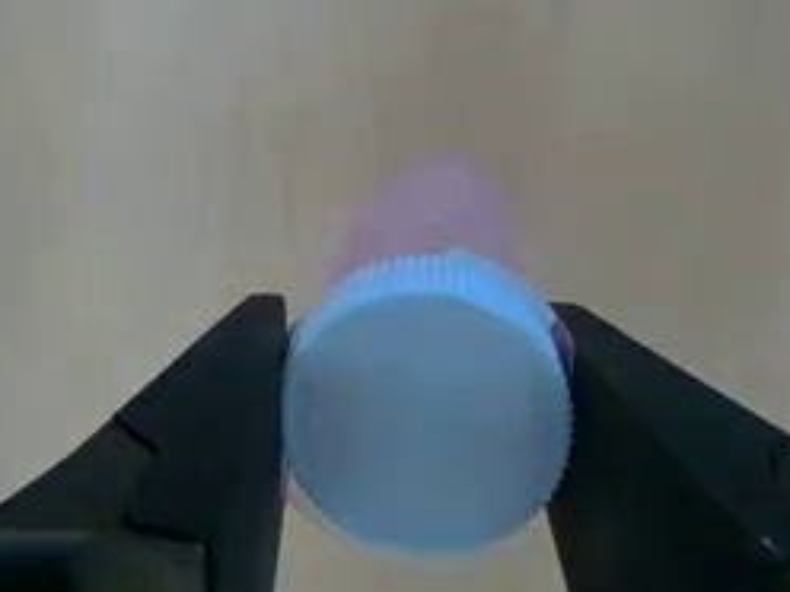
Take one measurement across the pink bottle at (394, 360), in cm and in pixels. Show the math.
Actual span: about 2.4 cm
Endpoints: (287, 369), (566, 347)
Span in the image = sqrt((566 - 287)^2 + (369 - 347)^2) = 280 px
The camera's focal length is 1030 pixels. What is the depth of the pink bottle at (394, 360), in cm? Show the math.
Depth = focal length * actual span / span in the image = 1030 * 2.4 / 280 = 8.8 cm
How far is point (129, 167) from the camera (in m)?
0.215
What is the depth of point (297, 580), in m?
0.227
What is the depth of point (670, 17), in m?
0.203
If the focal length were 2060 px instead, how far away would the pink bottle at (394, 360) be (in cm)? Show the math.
Depth = focal length * actual span / span in the image = 2060 * 2.4 / 280 = 17.7 cm
